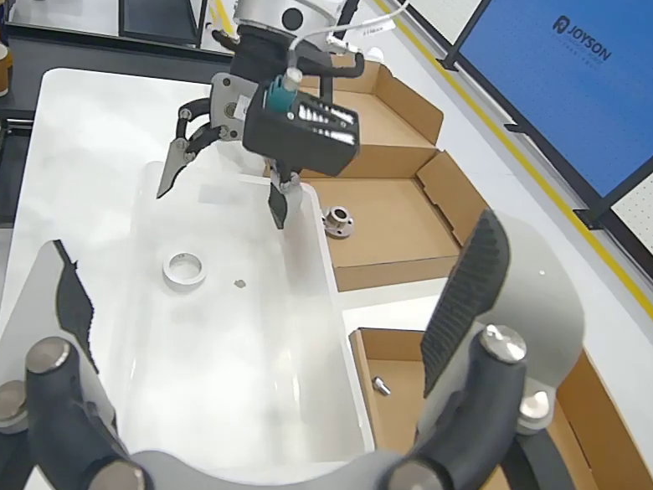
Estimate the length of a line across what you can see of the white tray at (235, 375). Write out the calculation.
Real span: about 22.1 cm
Opposite edges: (123, 307), (348, 344)
Apparent span = sqrt((348 - 123)^2 + (344 - 307)^2) = 228 px
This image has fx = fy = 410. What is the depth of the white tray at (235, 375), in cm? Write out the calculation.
Distance = focal length * real span / apparent span = 410 * 22.1 / 228 = 39.7 cm
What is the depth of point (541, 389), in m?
0.08
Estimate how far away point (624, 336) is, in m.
1.36
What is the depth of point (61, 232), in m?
0.43
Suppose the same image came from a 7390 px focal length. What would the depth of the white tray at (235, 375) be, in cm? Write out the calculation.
Distance = focal length * real span / apparent span = 7390 * 22.1 / 228 = 716.3 cm
